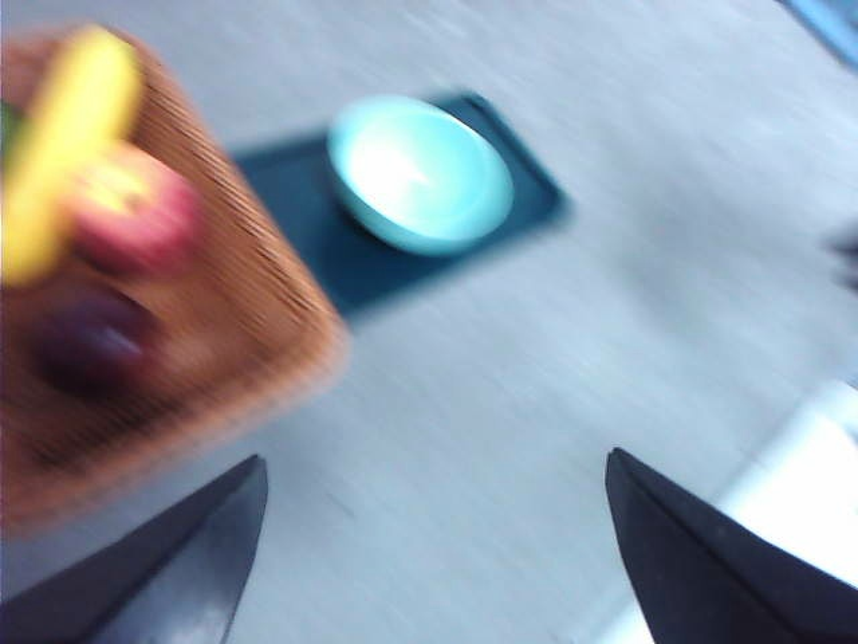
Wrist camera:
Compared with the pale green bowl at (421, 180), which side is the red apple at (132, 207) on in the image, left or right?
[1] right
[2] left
[2] left
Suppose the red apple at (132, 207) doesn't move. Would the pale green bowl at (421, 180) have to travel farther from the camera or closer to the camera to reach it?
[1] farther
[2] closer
[2] closer
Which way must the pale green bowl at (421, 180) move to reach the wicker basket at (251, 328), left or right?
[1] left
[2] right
[1] left
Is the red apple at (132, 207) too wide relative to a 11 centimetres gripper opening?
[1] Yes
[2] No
[2] No
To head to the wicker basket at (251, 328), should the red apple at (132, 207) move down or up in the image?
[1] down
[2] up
[1] down
